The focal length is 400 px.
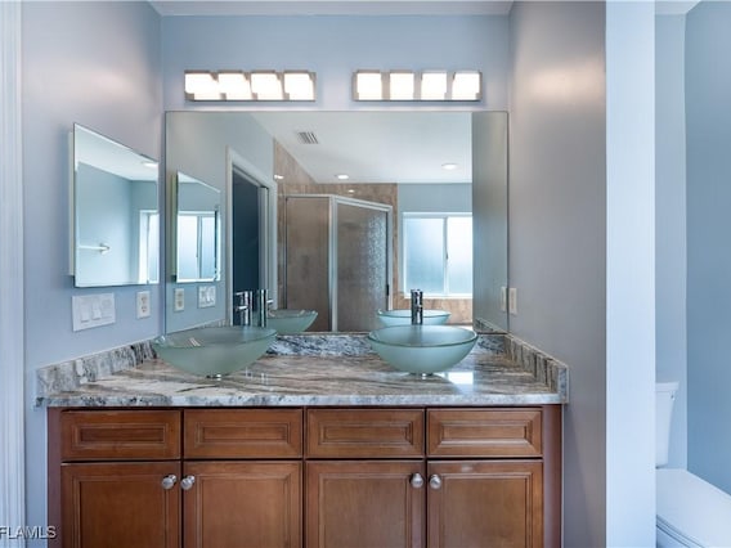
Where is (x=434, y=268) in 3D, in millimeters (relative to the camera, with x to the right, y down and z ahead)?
(338, -28, 1944)

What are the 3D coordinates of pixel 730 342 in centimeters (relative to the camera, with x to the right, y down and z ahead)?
(158, 30, 168)

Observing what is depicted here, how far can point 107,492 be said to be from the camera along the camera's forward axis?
134cm

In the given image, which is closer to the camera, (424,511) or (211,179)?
(424,511)

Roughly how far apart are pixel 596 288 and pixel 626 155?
1.18ft

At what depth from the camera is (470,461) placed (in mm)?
1298

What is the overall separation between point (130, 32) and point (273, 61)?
1.89ft

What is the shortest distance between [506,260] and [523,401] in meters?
0.75

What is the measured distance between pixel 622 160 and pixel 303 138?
1.36 m

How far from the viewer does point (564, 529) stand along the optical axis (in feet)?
4.21

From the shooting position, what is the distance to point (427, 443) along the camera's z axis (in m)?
1.30

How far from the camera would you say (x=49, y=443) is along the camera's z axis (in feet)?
4.38

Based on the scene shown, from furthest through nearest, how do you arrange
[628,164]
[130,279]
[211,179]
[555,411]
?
[211,179], [130,279], [555,411], [628,164]

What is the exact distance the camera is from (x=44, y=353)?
1.34m

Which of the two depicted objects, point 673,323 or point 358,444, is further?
point 673,323

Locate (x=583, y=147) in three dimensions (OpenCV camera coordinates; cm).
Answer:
(63, -37, 114)

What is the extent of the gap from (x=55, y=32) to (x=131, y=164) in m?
0.47

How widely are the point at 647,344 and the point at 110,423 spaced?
5.37ft

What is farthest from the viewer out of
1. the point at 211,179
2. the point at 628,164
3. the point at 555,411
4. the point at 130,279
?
the point at 211,179

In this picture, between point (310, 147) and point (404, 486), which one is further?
point (310, 147)

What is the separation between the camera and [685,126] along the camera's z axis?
182cm

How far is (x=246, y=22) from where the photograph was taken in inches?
74.4

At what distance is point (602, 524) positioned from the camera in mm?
1063
